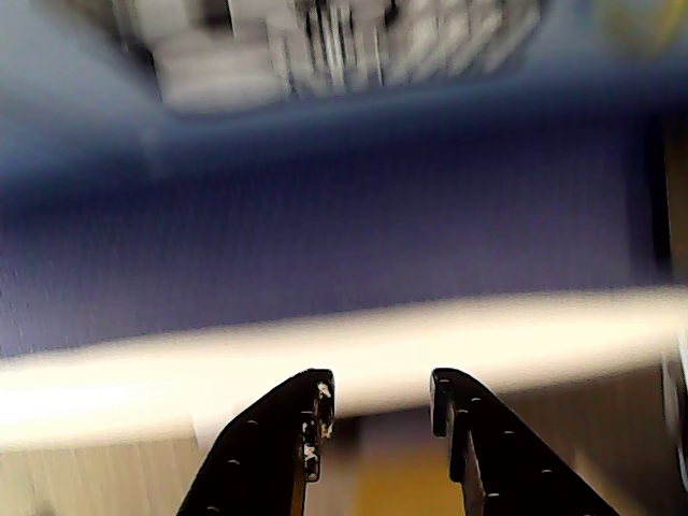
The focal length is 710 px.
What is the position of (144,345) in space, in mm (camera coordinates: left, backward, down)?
(127, -393, 51)

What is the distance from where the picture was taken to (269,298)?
394 mm

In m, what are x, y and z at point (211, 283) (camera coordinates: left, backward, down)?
(0.089, -0.395, 0.016)

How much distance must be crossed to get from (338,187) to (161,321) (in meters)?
0.13

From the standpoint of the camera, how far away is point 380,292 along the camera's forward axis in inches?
15.45

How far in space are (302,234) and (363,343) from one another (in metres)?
0.07

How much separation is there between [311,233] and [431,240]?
67 mm

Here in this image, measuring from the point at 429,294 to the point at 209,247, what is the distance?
0.413ft

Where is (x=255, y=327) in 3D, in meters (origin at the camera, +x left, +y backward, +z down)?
(0.064, -0.395, 0.041)

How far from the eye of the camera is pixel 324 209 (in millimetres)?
393

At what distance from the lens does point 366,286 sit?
393 mm

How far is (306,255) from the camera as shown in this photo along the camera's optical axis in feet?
1.29

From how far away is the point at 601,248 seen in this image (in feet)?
1.28

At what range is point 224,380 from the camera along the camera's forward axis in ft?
1.29

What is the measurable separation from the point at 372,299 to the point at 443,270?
4.3 centimetres

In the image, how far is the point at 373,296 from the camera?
392 millimetres

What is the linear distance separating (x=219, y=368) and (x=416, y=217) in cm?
13.9

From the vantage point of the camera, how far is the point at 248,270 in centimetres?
39.4
